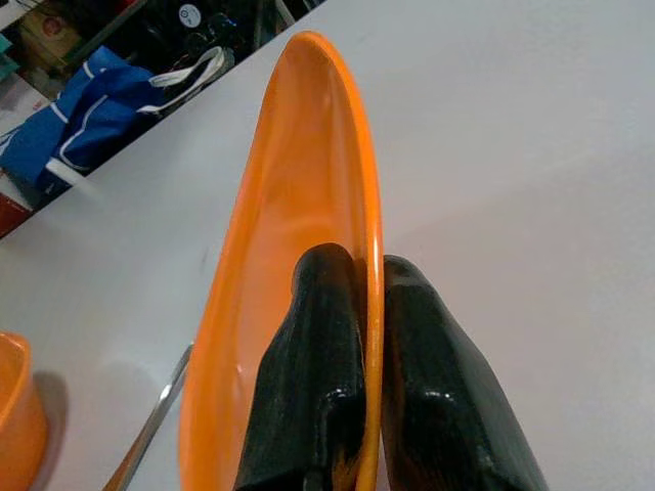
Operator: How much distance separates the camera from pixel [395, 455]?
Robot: It's roughly 2.5 inches from the lens.
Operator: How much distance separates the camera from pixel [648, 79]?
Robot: It's roughly 8.0 inches from the lens.
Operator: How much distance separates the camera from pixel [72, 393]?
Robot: It's roughly 13.8 inches from the lens.
